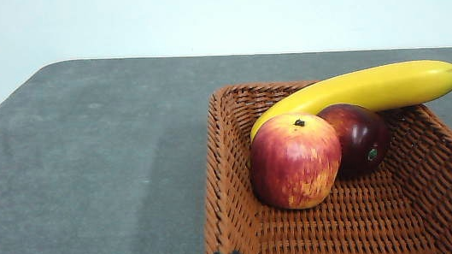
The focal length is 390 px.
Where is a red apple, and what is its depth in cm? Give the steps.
Position in the image: (295, 148)
Endpoints: (295, 114), (295, 208)
Size in the image = 208 - 114 = 94 px
True size ≈ 7.3 cm
Depth = focal length * true size / size in the image = 390 * 7.3 / 94 = 30.3 cm
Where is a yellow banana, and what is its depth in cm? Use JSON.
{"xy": [407, 83], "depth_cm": 33.5}
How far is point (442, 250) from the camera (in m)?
0.277
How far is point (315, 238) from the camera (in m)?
0.293
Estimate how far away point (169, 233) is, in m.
0.312
